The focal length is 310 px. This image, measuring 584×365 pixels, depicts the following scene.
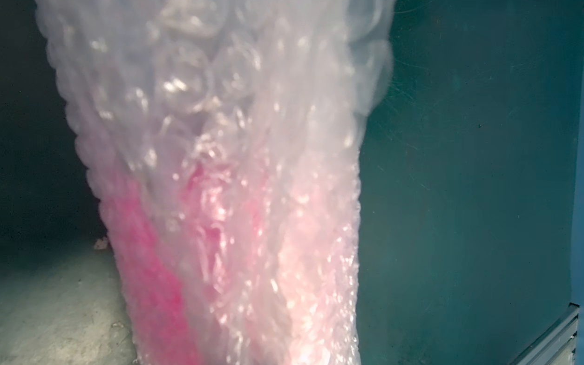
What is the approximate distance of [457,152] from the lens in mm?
298

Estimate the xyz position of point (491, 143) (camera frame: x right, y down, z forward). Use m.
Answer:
(0.190, -0.036, 0.334)

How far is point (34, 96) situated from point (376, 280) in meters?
0.24

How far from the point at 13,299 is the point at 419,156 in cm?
26.8

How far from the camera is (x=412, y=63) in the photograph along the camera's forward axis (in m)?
0.25

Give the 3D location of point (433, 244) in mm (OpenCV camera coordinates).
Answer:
(119, 49, 291)

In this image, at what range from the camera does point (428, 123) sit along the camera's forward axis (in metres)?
0.27

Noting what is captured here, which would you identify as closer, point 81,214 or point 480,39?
point 81,214

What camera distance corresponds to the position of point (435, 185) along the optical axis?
0.929ft

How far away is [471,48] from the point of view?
0.29 metres

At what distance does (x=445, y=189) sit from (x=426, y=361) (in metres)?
0.15

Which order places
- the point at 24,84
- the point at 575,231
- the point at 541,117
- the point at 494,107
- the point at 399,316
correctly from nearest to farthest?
the point at 24,84 → the point at 399,316 → the point at 494,107 → the point at 541,117 → the point at 575,231

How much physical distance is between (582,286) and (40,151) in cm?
68.2

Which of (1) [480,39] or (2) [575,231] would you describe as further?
(2) [575,231]

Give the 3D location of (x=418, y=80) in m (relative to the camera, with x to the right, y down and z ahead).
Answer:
(0.095, -0.074, 0.253)

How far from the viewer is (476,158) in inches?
12.60

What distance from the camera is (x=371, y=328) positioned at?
0.828ft

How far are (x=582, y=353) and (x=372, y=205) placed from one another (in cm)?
54.5

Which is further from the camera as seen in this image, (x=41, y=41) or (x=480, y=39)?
(x=480, y=39)

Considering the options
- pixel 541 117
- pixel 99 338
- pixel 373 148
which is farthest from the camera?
pixel 541 117

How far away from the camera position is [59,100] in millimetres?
113

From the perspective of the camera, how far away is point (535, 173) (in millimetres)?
406

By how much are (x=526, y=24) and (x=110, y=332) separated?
442mm
